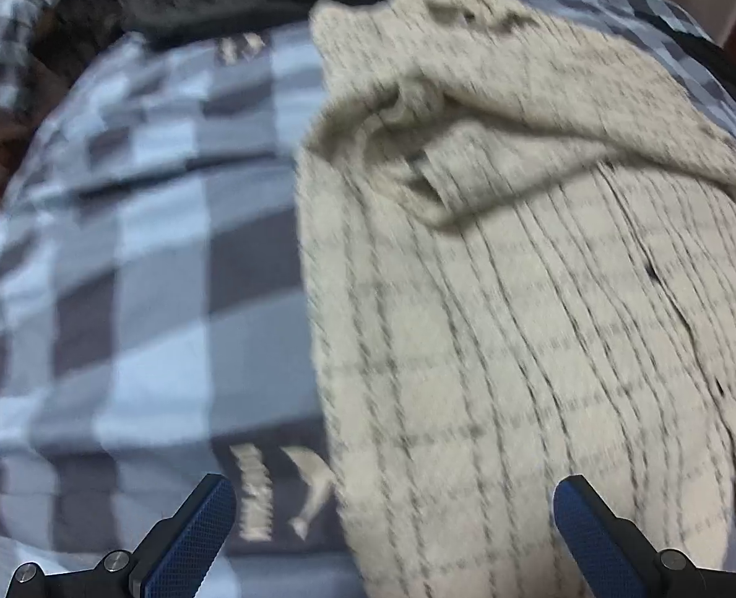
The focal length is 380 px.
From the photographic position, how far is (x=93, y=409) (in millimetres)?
208

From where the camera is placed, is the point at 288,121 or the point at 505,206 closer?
the point at 505,206

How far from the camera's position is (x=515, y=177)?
0.26 meters

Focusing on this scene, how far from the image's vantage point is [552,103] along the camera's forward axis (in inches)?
11.31

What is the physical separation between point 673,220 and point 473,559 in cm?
30.2

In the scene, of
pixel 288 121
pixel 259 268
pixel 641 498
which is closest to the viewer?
pixel 641 498

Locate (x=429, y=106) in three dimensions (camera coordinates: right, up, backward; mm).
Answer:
(44, 151, -266)

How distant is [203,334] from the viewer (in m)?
0.23

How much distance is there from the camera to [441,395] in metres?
0.19

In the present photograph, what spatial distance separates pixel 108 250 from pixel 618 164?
1.454ft

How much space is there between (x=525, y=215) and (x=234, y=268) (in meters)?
0.21

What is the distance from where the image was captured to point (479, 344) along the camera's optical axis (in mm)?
202

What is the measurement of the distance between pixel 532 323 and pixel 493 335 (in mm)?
28

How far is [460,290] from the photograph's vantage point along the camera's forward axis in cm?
22.3

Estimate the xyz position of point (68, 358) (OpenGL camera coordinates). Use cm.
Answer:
(-23.8, -3.3, -23.2)

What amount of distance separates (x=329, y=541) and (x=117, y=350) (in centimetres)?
19.5

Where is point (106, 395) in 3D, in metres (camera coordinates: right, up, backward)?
(-0.184, -0.058, -0.215)

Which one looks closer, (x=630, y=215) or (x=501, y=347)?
(x=501, y=347)

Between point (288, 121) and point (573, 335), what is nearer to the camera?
point (573, 335)

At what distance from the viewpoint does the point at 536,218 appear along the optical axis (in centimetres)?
25.5

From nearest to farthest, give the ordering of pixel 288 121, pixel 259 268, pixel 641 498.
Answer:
pixel 641 498 < pixel 259 268 < pixel 288 121

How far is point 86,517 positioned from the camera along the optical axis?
0.584 feet

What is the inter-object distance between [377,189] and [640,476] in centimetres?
24.3
